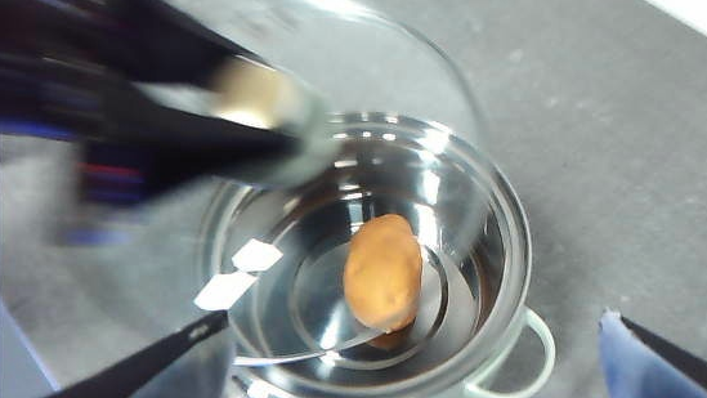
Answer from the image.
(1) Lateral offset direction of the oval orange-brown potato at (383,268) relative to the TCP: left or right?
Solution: left
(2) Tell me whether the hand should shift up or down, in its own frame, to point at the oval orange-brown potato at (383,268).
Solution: Down.
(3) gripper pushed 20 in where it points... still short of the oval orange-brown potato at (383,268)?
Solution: No.
